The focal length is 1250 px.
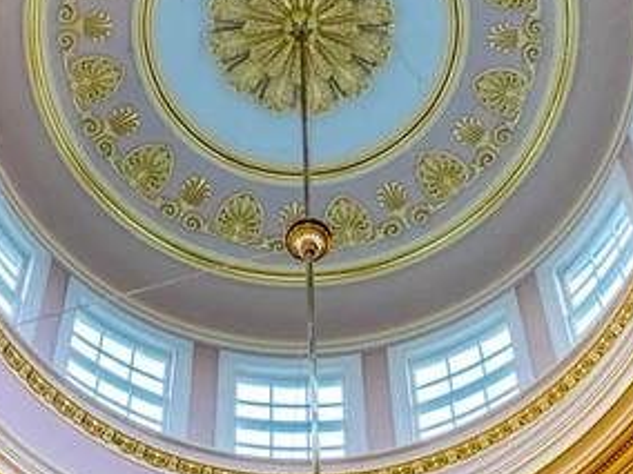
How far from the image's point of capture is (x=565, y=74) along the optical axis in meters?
12.8

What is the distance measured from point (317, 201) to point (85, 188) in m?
2.64

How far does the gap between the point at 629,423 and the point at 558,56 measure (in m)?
5.39

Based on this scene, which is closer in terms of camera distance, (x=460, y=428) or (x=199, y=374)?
(x=460, y=428)

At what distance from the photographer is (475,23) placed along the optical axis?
13.2m

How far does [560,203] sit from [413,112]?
203 centimetres

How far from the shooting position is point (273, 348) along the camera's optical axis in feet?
42.7

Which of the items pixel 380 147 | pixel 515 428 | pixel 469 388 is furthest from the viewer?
pixel 380 147

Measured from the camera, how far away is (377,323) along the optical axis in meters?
13.4

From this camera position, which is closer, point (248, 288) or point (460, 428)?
point (460, 428)

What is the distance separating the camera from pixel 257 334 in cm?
1321

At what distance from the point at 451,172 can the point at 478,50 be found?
1.38 m

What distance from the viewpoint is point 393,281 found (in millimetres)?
13609

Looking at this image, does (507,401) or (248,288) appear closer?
(507,401)

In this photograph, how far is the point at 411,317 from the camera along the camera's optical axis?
1335 cm

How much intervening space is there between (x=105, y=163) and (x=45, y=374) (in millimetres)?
3718

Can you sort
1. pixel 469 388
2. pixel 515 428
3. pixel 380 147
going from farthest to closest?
1. pixel 380 147
2. pixel 469 388
3. pixel 515 428

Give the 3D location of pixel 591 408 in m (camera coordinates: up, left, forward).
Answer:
(-1.23, -1.96, 8.99)

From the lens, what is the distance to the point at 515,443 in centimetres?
963

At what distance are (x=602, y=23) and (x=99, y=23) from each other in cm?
508

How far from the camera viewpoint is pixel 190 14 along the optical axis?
1319 cm

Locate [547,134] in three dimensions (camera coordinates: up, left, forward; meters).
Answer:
(1.06, -2.38, 13.04)

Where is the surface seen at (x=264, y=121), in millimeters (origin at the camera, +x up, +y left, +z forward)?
(1284, 583, 13816)
